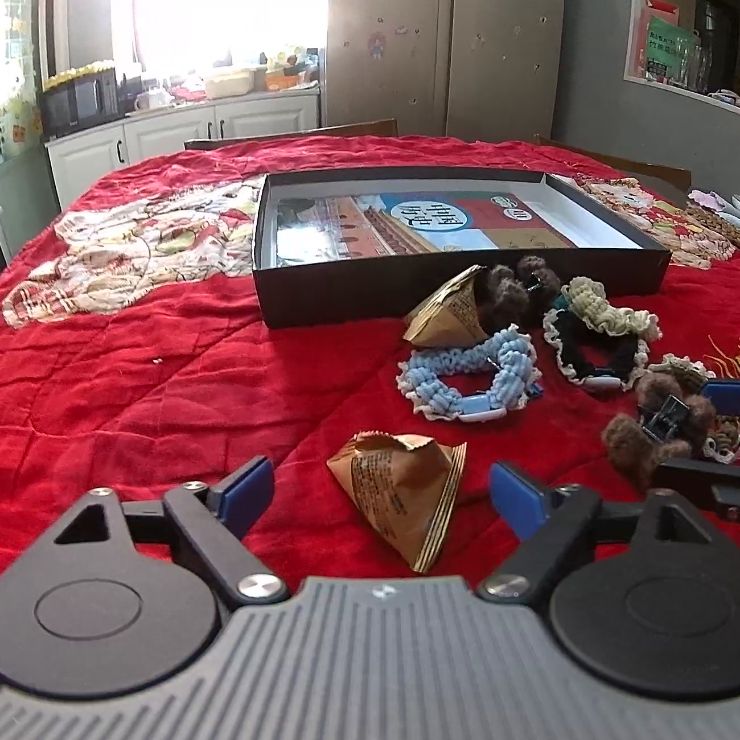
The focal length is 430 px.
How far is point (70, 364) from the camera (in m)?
0.220
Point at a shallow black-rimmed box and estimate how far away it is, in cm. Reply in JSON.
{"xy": [345, 288], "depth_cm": 24.3}
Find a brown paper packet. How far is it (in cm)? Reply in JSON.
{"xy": [402, 481], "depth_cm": 13.6}
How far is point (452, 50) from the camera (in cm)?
121.7
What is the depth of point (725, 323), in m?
0.283
